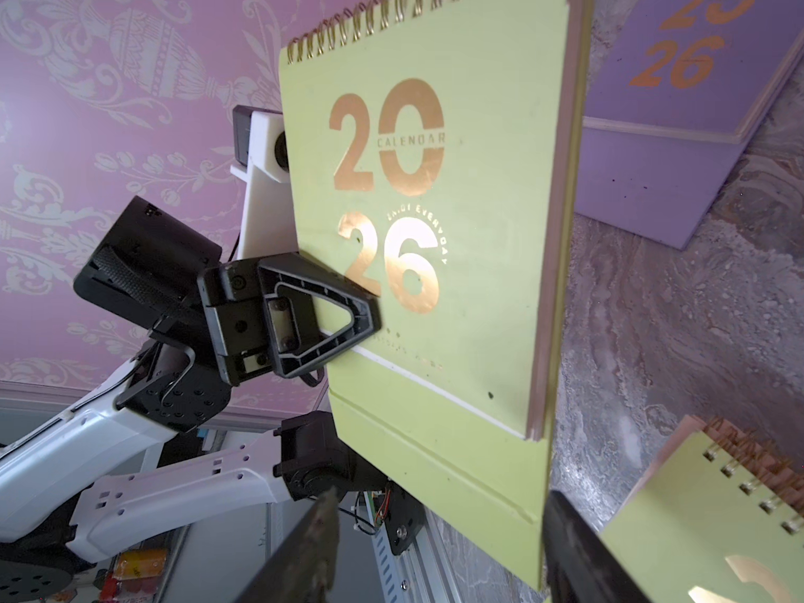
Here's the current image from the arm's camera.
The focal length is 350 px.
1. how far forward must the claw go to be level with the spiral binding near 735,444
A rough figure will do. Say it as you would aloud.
seven centimetres
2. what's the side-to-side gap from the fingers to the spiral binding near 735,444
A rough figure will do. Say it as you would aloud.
right by sixteen centimetres
